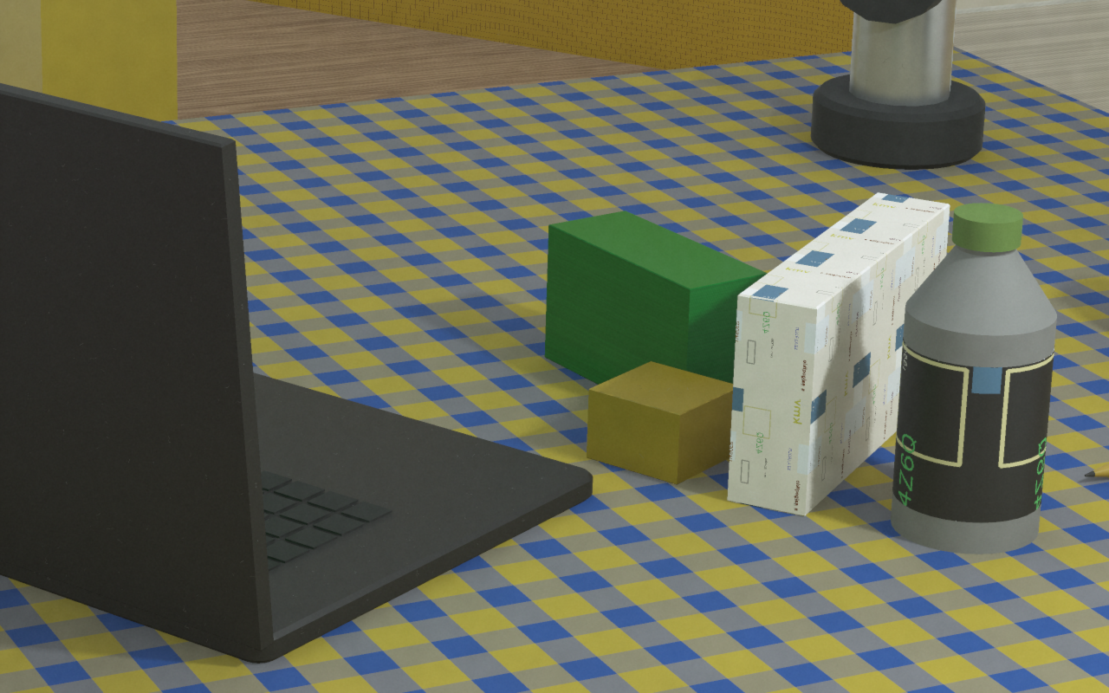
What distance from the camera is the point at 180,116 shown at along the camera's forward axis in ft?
17.367

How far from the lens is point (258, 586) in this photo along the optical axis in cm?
131.4

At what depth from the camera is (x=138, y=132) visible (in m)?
1.259

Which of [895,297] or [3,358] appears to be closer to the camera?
[3,358]

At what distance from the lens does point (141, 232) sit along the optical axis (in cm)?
127.8

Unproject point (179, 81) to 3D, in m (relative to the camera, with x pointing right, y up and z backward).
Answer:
(-0.619, 0.438, -5.490)

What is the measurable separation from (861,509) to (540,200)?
1.590ft

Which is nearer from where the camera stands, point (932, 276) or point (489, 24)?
point (932, 276)

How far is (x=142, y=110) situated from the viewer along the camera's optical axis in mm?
2550

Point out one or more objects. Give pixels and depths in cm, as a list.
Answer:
- box (826, 352): 148.4 cm
- block (660, 422): 152.3 cm

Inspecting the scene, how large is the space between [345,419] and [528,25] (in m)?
4.242

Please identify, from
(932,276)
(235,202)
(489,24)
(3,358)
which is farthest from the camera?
(489,24)

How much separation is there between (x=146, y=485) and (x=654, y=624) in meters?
0.219

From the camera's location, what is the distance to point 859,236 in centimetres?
156.1

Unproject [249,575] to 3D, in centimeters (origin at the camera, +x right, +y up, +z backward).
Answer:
(-12.1, -9.1, -131.3)

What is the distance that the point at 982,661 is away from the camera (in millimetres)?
1356

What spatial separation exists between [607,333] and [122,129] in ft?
1.389

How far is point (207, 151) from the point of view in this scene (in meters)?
1.241
